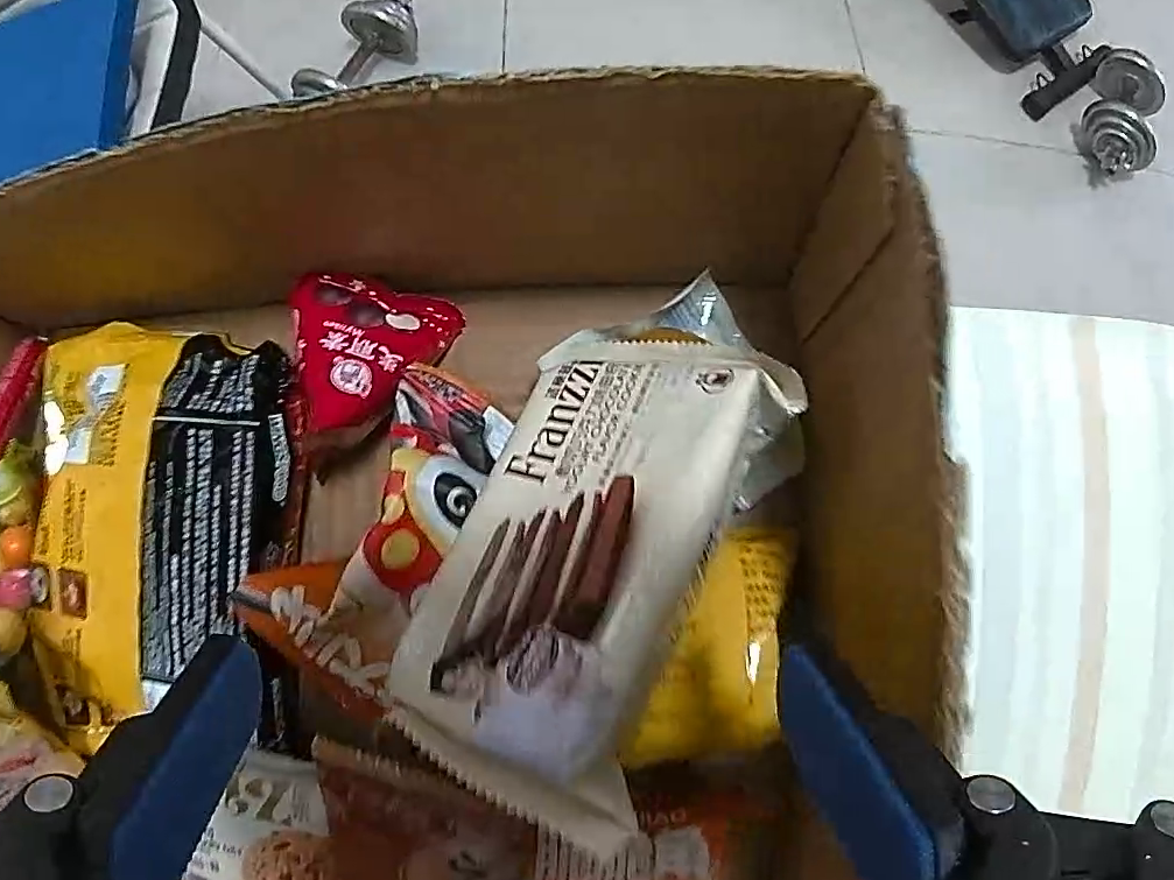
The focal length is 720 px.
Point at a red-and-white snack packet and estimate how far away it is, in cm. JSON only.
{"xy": [361, 331], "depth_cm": 19.9}
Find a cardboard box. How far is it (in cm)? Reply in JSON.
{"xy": [556, 204], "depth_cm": 17.0}
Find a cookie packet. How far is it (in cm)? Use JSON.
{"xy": [265, 867], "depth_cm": 18.5}
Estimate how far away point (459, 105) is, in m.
0.13
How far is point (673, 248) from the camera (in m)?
0.19
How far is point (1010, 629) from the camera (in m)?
0.20
